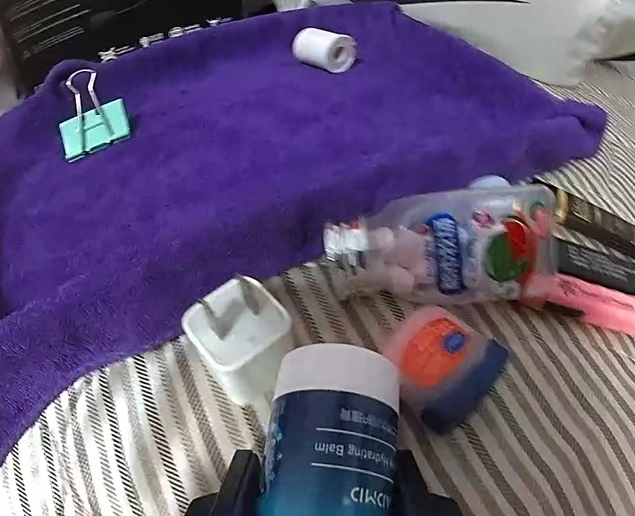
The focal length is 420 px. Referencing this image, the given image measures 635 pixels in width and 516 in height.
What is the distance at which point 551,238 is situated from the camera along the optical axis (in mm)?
128

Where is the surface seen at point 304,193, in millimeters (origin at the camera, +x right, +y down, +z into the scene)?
(-4, -22, 141)

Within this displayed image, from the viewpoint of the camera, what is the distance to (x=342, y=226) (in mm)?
141

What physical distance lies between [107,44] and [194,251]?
0.982ft

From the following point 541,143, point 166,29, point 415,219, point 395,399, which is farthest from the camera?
point 166,29

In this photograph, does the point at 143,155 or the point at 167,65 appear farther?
the point at 167,65

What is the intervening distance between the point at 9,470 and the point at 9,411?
23 millimetres

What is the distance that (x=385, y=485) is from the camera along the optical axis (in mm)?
88

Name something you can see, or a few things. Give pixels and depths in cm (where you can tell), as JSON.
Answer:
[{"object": "clear candy bottle", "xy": [454, 252]}, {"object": "pink tube", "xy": [600, 307], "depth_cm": 14.3}, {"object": "green binder clip", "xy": [95, 124], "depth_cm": 22.1}, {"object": "white tape roll", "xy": [325, 47], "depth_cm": 25.6}, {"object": "purple towel", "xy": [207, 171], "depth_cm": 20.2}, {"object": "white charger", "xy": [237, 337], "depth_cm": 11.7}]

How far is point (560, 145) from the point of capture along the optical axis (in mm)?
189

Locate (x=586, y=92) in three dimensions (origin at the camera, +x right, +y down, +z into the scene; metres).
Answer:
(0.248, -0.175, 0.316)

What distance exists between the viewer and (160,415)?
127 mm

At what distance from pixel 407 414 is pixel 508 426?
3.7cm

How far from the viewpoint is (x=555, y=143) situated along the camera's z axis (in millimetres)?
186

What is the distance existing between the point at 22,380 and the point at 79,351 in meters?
0.03

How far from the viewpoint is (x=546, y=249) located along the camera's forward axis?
12.9 cm

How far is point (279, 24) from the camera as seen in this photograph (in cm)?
28.3

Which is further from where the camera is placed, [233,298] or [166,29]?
[166,29]
